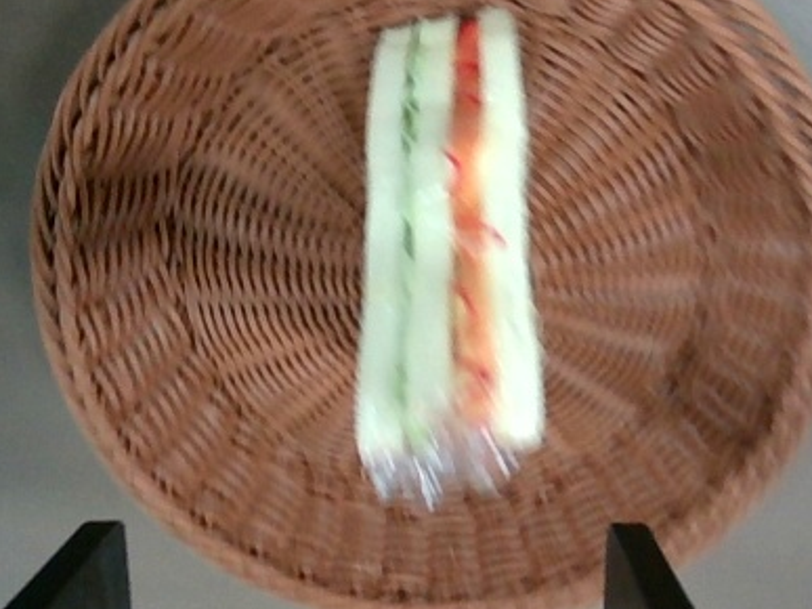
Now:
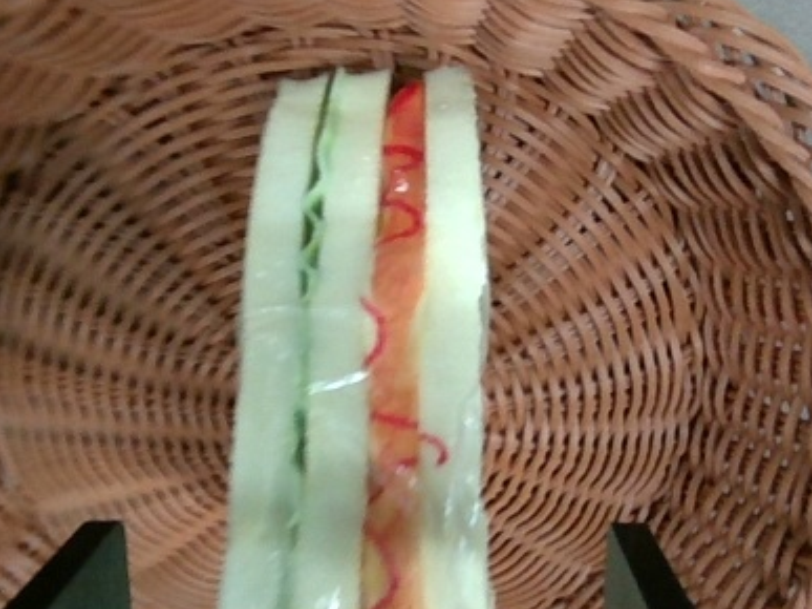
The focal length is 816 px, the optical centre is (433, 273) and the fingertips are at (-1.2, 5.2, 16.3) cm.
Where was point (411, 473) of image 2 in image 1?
[482, 252]
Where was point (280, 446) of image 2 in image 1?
[396, 241]
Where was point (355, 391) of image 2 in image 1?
[442, 203]
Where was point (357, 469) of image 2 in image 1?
[446, 247]
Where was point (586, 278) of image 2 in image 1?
[609, 162]
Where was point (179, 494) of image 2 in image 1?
[321, 351]
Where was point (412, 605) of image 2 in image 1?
[483, 326]
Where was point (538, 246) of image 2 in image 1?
[571, 139]
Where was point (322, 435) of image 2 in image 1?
[422, 232]
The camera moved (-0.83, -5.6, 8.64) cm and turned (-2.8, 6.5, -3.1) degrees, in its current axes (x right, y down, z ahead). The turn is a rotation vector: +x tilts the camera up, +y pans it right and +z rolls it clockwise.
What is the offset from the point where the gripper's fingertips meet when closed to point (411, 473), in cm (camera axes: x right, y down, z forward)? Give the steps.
Match in image 1: (482, 252)
Lens distortion: small
Corrected for the turn = (482, 252) rotated by (2.8, -6.5, 3.1) degrees = (392, 212)
Shift in y = 212 - 473 = -261 px
Pixels from centre = 212 - 273 = -61 px
Depth = (focal length * move down - pixels from centre * move ahead) / shift = (816 * (-5.6) - (-61) * 8.64) / (-261) = (-4569.6 - (-527.04)) / (-261) = -4042.56 / (-261) = 15.5 cm
Right of the camera = (x - centre x) * depth / focal length = (411 - 433) * 15.5 / 816 = -0.4 cm
Down from the camera = (y - centre y) * depth / focal length = (473 - 273) * 15.5 / 816 = 3.8 cm
From the fingertips = (right, down, depth) - fingertips = (-0.4, 3.8, 15.5) - (-1.2, 5.2, 16.3) = (0.8, -1.4, -0.8) cm
Between the fingers? maybe
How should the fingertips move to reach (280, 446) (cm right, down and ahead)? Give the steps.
Match in image 1: (396, 241)
Lens distortion: small
Corrected for the turn = (396, 241) rotated by (2.8, -6.5, 3.1) degrees = (305, 196)
Shift in y = 196 - 446 = -250 px
Pixels from centre = 196 - 273 = -77 px
Depth = (focal length * move down - pixels from centre * move ahead) / shift = (816 * (-5.6) - (-77) * 8.64) / (-250) = (-4569.6 - (-665.28)) / (-250) = -3904.32 / (-250) = 15.6 cm
Right of the camera = (x - centre x) * depth / focal length = (280 - 433) * 15.6 / 816 = -2.9 cm
Down from the camera = (y - centre y) * depth / focal length = (446 - 273) * 15.6 / 816 = 3.3 cm
From the fingertips = (right, down, depth) - fingertips = (-2.9, 3.3, 15.6) - (-1.2, 5.2, 16.3) = (-1.7, -1.9, -0.7) cm
Between the fingers? no
